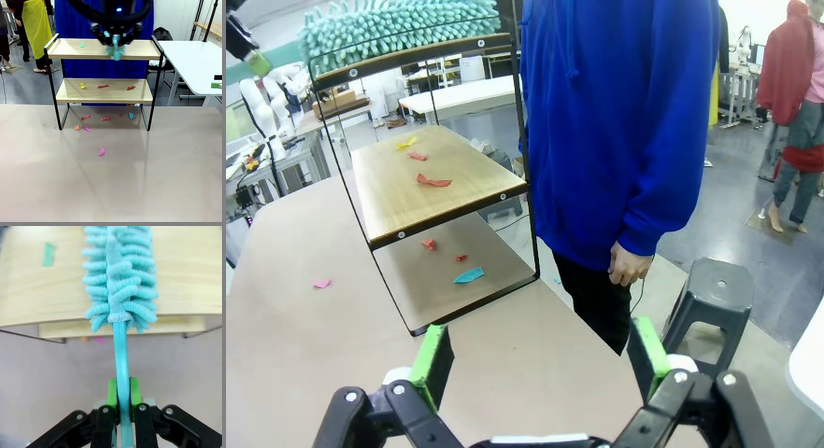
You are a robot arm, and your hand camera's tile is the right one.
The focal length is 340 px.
Question: What is the depth value of the spot at pixel (x=312, y=208)? Answer in centimetres. Use a full sentence.
Answer: From the lens, the spot at pixel (x=312, y=208) is about 80.9 cm away.

Question: I need to know: is the spot at pixel (x=777, y=65) over 80 cm from the camera?
Answer: yes

Question: Taking 20 cm as the threshold, is the spot at pixel (x=353, y=394) beyond it from the camera?
Answer: no

Question: From the camera, how far is the dark plastic stool seen at (x=713, y=298)? Answer in centimetres. Use a full sentence.
Answer: Along the camera's viewing axis, the dark plastic stool seen at (x=713, y=298) is 99.5 cm out.

Question: How far is the spot at pixel (x=477, y=275) away from the dark plastic stool seen at (x=713, y=298)? Answer in centimetres. Use a full sentence.
Answer: The segment joining the spot at pixel (x=477, y=275) and the dark plastic stool seen at (x=713, y=298) has a length of 86.0 cm.

Question: Compute the depth of the spot at pixel (x=357, y=283) in camera coordinates. Answer in centimetres. Use a full sentence.
Answer: The camera is separated from the spot at pixel (x=357, y=283) by 53.3 cm.

Question: The spot at pixel (x=312, y=208) from the spot at pixel (x=300, y=368), distance? Answer in centimetres. Use a full sentence.
Answer: The spot at pixel (x=312, y=208) and the spot at pixel (x=300, y=368) sit about 56.7 cm from each other.

